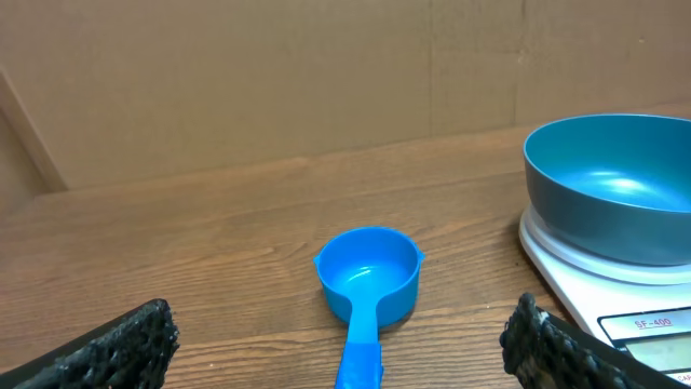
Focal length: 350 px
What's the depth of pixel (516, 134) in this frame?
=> 22.7 inches
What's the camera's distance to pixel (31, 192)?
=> 24.4 inches
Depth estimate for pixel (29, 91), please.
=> 21.4 inches
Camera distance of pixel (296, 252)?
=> 15.3 inches
